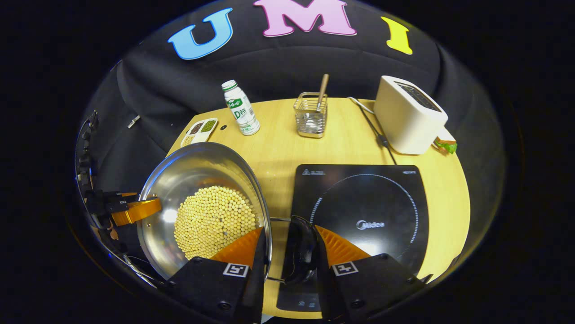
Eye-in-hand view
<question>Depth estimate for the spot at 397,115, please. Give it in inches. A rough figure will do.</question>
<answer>10 in</answer>
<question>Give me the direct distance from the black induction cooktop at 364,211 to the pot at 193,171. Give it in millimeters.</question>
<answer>303 mm</answer>
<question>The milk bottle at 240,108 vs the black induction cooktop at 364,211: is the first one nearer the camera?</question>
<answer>No</answer>
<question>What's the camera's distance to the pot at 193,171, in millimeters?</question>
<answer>208 mm</answer>
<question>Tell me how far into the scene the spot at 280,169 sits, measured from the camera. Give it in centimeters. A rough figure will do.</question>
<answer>36 cm</answer>
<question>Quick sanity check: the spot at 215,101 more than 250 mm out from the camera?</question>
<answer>Yes</answer>
